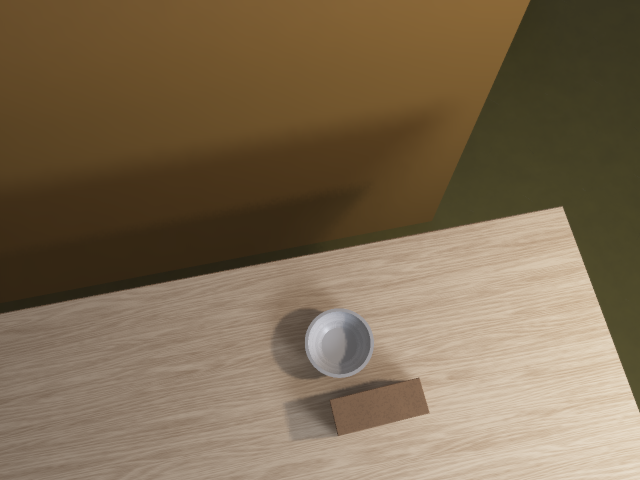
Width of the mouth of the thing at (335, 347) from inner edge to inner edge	8.1 cm
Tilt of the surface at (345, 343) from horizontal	0 deg
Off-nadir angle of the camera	20 deg
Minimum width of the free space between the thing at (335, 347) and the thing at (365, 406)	2.2 cm
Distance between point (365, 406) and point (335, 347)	9.2 cm
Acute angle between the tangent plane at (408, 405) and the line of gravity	90 deg
